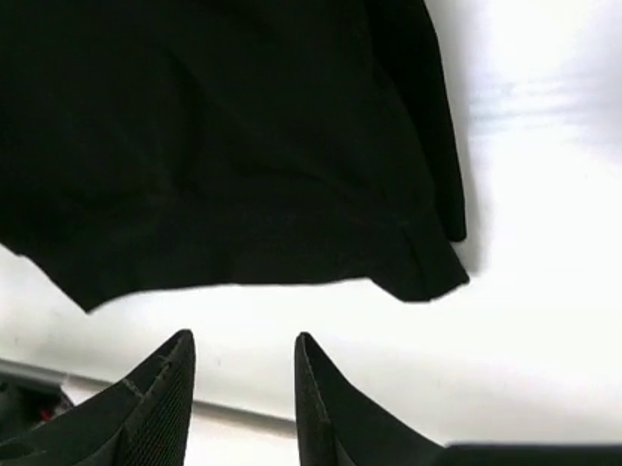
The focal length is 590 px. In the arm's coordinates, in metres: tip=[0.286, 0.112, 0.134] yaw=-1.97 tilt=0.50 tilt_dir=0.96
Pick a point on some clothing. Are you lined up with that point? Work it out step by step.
Clothing: pixel (171, 100)
Going straight down, the gripper lands at: (375, 159)
Gap right in the picture ≈ -0.100 m
Gap up in the picture ≈ -0.010 m (measured parallel to the ground, though from here the point appears above the landing spot)
Picture right, in the arm's axes = (cos(yaw), sin(yaw)) = (cos(-1.97), sin(-1.97)) = (-0.389, -0.921)
Picture up, in the arm's axes = (-sin(yaw), cos(yaw)) = (0.921, -0.389)
Move = gap right · picture right + gap up · picture up = -0.100 · (-0.389, -0.921) + (-0.010) · (0.921, -0.389) = (0.030, 0.096) m
New position = tip + move = (0.286, 0.112) + (0.030, 0.096) = (0.316, 0.208) m
Length of the move = √(0.030² + 0.096²) = 0.101 m
Lined up (within 0.02 m)? 0.101 ≥ 0.02, so no
